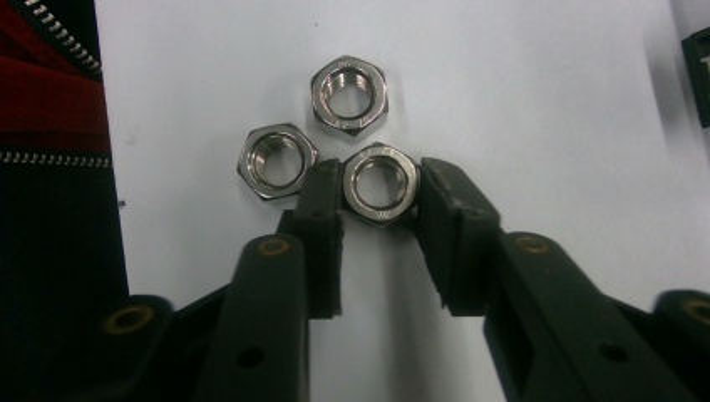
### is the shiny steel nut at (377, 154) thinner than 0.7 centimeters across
No.

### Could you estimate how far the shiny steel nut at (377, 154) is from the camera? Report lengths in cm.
9.2

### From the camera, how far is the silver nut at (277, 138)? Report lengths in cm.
10.2

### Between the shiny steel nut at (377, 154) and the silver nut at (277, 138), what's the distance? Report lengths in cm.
3.0

